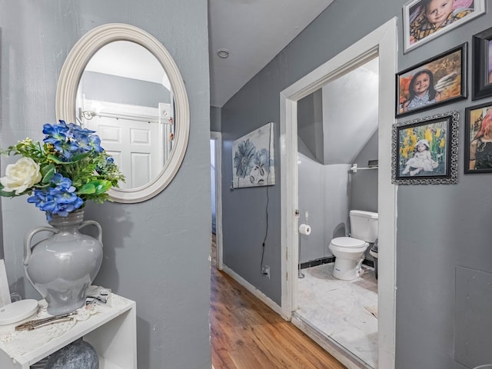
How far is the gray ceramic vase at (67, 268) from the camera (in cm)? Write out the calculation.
Edge pixels: (56, 215), (56, 315)
Real span ~ 29.7 cm
Apparent span = 315 - 215 = 100 px
Focal length ~ 230 px
Depth = focal length * real span / apparent span = 230 * 29.7 / 100 = 68.3 cm
